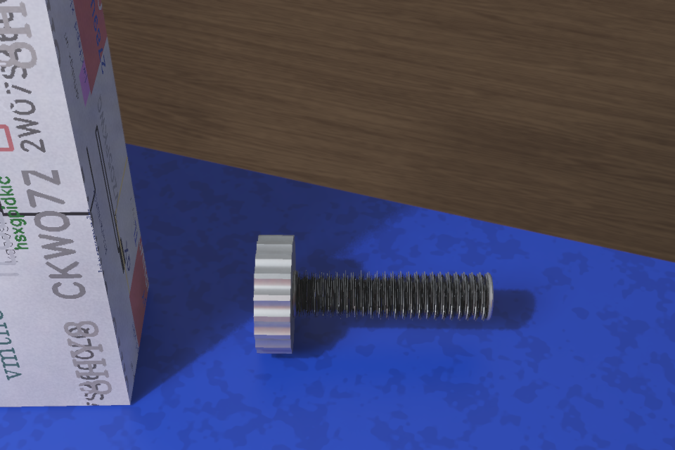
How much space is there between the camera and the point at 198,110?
183.4cm

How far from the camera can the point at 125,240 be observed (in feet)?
1.015

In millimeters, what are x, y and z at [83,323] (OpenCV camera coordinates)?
(-73, 28, 288)

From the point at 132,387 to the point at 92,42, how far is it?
113 millimetres

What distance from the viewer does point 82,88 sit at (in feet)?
0.832

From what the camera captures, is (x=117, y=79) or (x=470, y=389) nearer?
(x=470, y=389)

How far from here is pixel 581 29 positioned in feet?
6.737

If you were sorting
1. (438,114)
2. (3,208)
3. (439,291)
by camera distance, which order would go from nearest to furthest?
(3,208) < (439,291) < (438,114)

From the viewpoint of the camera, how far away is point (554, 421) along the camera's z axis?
312 mm

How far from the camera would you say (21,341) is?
0.293 metres

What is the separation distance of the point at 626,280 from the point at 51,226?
203mm

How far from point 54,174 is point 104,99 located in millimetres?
37

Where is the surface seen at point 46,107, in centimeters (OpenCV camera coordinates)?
(-6.9, -2.8, 23.8)

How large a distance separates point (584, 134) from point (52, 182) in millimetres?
1627

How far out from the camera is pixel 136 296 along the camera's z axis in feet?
1.072

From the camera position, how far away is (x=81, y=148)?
0.251 m

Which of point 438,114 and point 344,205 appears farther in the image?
point 438,114

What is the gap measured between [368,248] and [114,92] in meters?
0.117

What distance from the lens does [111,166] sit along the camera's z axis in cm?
28.9

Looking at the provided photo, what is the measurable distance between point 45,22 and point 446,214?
0.197 metres

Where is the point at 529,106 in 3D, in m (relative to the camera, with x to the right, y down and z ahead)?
(0.355, -0.219, 1.852)

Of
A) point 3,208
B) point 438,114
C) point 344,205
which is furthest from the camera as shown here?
point 438,114
